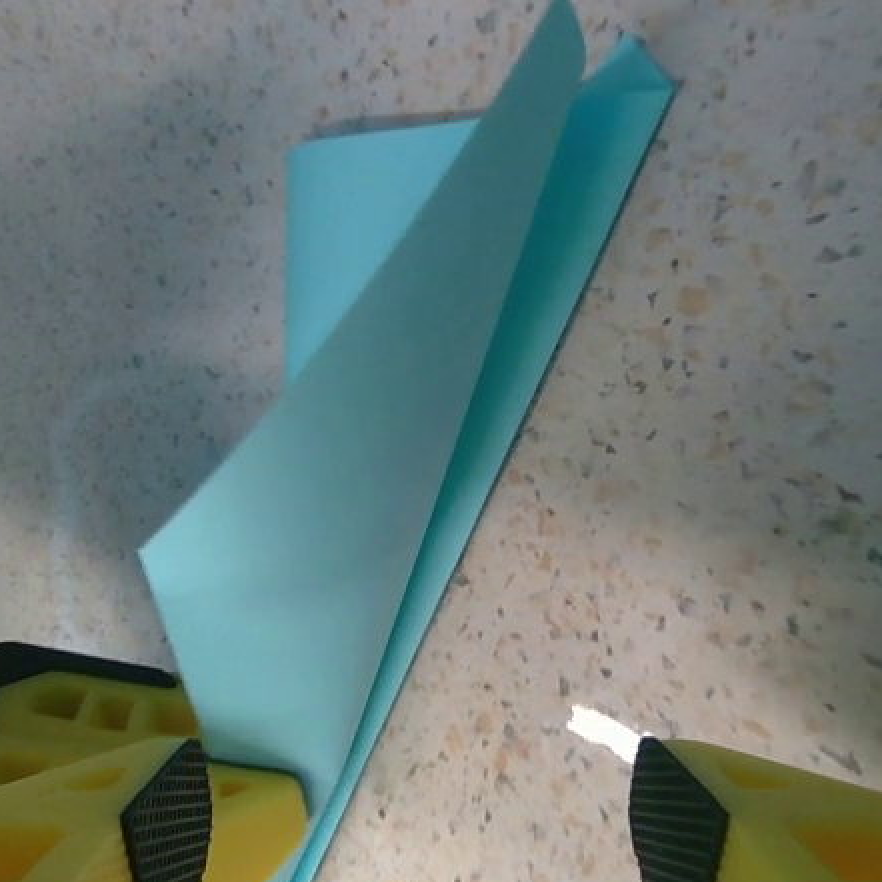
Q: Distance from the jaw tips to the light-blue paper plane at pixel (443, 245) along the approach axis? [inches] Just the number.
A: 1.5
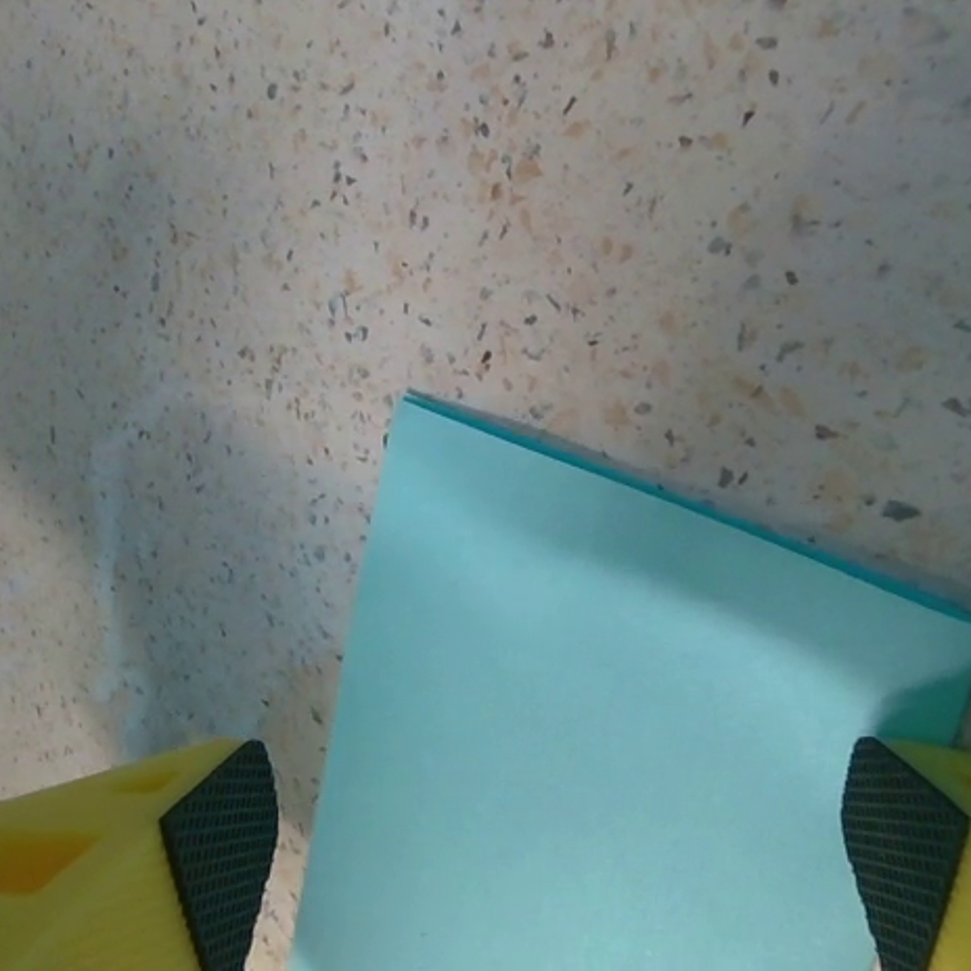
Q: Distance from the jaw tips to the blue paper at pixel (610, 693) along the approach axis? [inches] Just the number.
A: 0.9
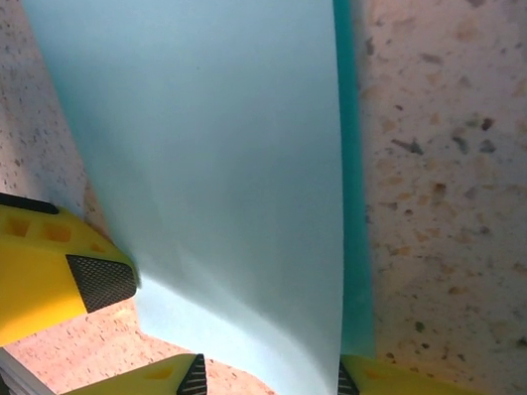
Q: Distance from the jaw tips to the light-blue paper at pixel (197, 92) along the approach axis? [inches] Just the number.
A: 1.0
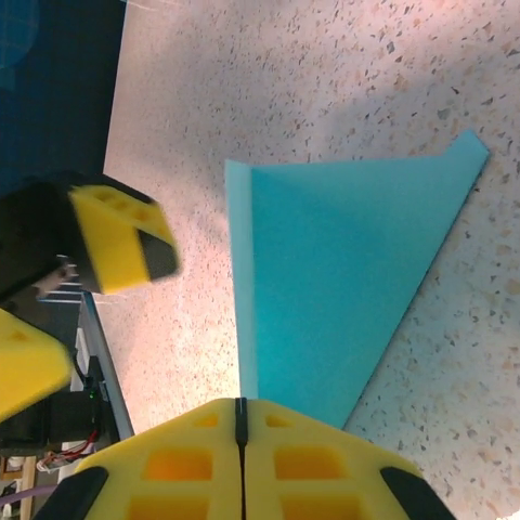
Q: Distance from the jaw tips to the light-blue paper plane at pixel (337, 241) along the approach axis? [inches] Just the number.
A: 2.6
